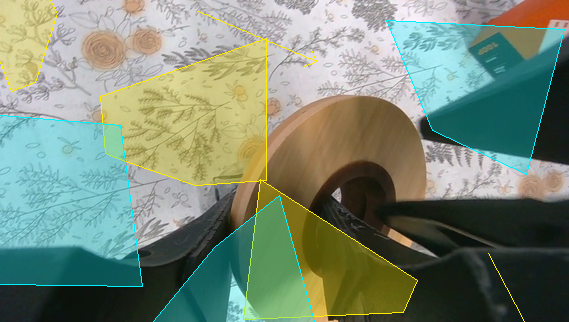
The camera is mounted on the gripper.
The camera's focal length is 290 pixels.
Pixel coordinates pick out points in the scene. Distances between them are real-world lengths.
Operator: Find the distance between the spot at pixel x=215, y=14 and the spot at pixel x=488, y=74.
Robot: 35.0 cm
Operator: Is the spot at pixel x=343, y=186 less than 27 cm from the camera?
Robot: yes
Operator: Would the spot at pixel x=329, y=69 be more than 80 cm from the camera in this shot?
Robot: no
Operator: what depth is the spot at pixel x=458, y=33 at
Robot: 36.9 cm
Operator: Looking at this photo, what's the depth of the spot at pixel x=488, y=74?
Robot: 37.5 cm
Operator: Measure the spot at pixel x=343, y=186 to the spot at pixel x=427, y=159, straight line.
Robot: 24.2 cm
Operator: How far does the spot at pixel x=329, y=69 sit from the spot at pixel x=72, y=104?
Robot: 26.6 cm
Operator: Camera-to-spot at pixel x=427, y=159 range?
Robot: 35.0 cm
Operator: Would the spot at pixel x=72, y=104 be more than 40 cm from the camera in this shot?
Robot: no
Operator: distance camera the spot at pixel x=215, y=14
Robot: 30.6 cm
